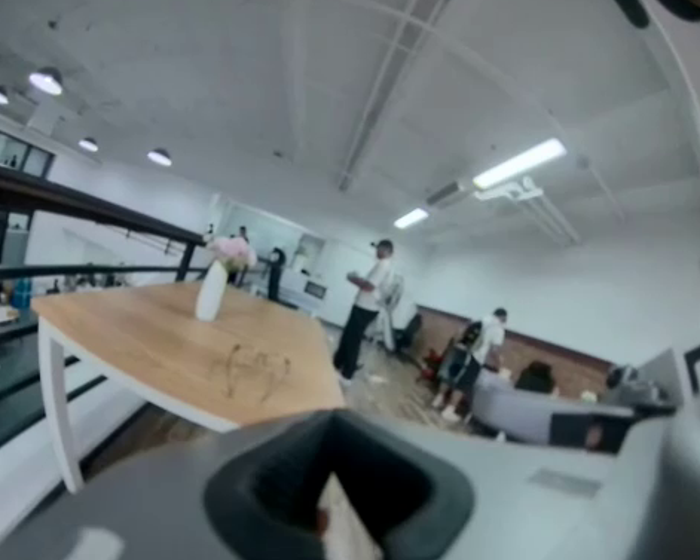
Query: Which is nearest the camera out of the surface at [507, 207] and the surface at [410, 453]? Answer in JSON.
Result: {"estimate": "surface at [410, 453]"}
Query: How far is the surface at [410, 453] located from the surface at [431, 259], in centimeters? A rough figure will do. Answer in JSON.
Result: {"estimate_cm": 646}
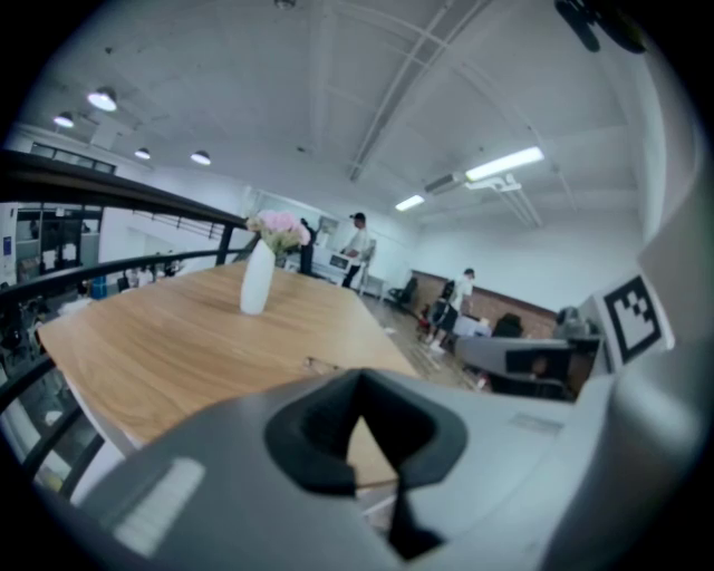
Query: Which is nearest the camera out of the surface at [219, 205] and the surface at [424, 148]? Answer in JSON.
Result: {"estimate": "surface at [424, 148]"}
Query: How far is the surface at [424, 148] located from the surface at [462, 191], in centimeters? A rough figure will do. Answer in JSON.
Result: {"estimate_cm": 127}
